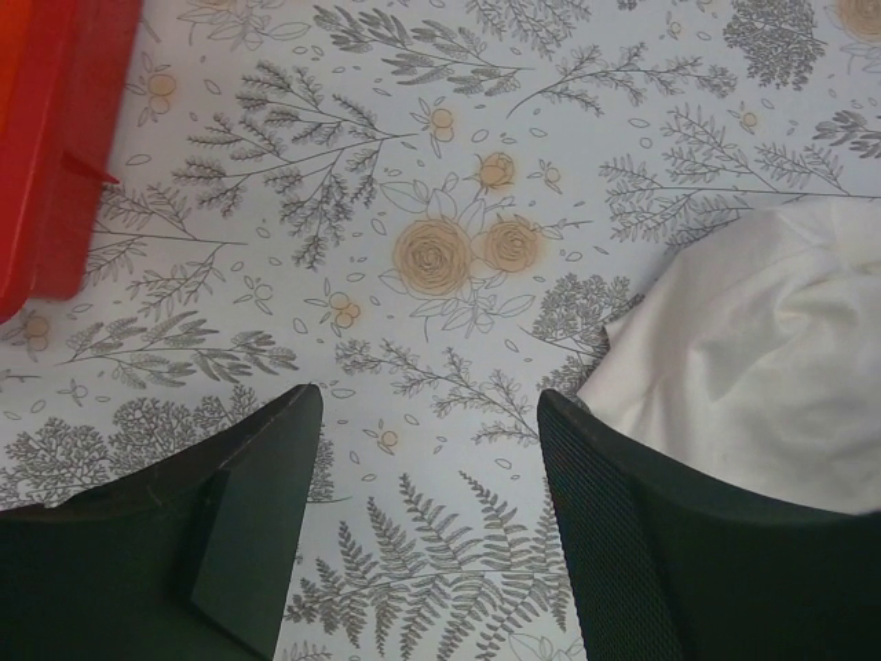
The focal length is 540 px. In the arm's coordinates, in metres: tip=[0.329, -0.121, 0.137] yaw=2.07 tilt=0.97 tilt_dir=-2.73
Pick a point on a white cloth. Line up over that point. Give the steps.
White cloth: pixel (741, 371)
Spot straight below the gripper: (396, 391)
Offset right in the picture ~ 0.166 m
Offset up in the picture ~ 0.011 m
Picture right, in the arm's axes = (cos(yaw), sin(yaw)) = (cos(2.07), sin(2.07)) = (-0.479, 0.878)
Picture up, in the arm's axes = (-sin(yaw), cos(yaw)) = (-0.878, -0.479)
Move = offset right * picture right + offset up * picture up = 0.166 * (-0.479, 0.878) + 0.011 * (-0.878, -0.479) = (-0.089, 0.140) m
Goal = tip + move = (0.329, -0.121) + (-0.089, 0.140) = (0.240, 0.019) m
Distance to move = sqrt((-0.089)**2 + 0.140**2) = 0.166 m
Lined up before moving (within 0.02 m)? 0.166 >= 0.02, so no
